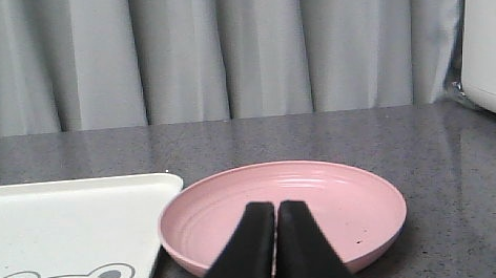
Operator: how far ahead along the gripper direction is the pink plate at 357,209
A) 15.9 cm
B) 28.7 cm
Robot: B
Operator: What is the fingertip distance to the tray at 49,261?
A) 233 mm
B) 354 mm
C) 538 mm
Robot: B
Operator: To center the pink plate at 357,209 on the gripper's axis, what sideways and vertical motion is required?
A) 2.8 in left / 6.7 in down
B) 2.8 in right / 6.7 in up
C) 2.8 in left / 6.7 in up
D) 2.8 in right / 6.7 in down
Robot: D
